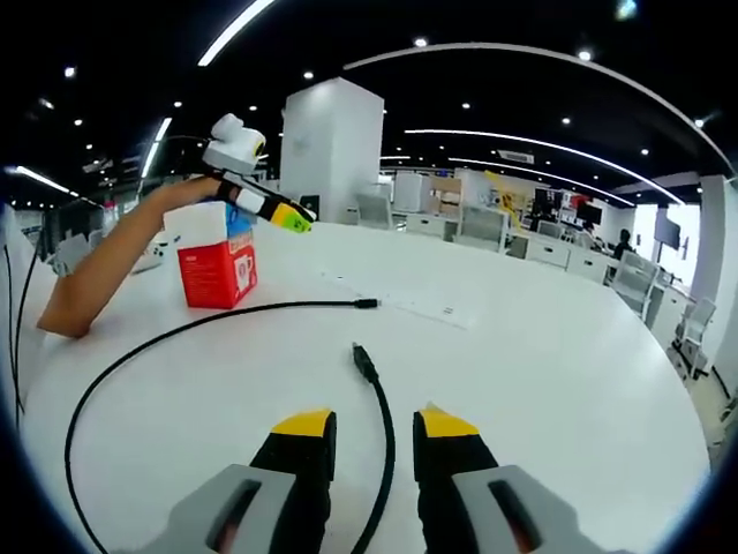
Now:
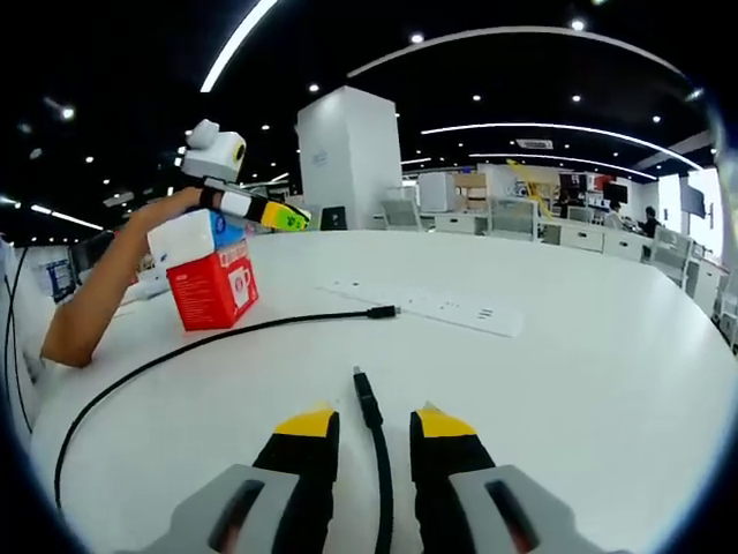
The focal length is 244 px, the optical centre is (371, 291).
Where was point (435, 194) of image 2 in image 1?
[409, 193]
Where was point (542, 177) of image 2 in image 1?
[518, 188]
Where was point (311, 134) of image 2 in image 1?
[297, 120]
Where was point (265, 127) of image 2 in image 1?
[253, 108]
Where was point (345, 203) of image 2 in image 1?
[320, 193]
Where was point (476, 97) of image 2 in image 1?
[466, 105]
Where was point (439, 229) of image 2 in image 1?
[410, 228]
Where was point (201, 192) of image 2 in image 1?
[219, 184]
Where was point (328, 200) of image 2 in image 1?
[303, 187]
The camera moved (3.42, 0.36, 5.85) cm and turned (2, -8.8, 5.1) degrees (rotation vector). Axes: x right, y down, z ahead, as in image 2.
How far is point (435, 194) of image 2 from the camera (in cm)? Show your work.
In image 1: (409, 193)
Lens distortion: too large to triangulate
Depth ≈ 222.4 cm
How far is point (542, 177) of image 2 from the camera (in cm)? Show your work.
In image 1: (518, 188)
Lens distortion: too large to triangulate
Depth ≈ 491.9 cm
